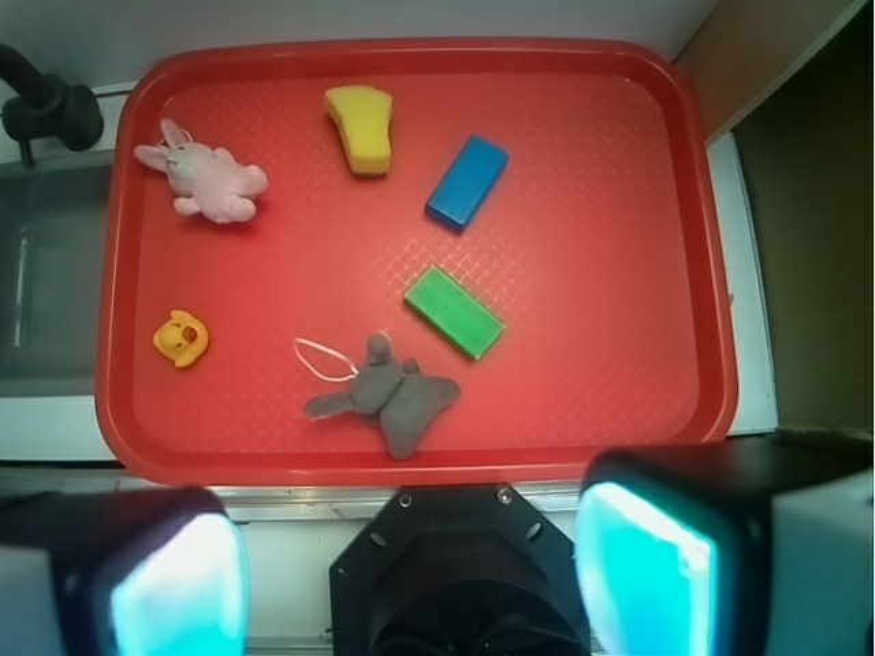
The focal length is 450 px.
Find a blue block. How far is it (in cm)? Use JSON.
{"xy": [466, 181], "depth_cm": 29.2}
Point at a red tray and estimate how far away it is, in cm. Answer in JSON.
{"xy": [615, 272], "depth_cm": 29.7}
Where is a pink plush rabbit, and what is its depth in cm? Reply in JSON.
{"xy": [208, 178], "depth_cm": 27.6}
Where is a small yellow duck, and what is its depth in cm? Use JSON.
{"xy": [181, 339], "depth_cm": 28.2}
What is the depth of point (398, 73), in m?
0.31
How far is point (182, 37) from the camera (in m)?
0.29
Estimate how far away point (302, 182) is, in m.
0.30
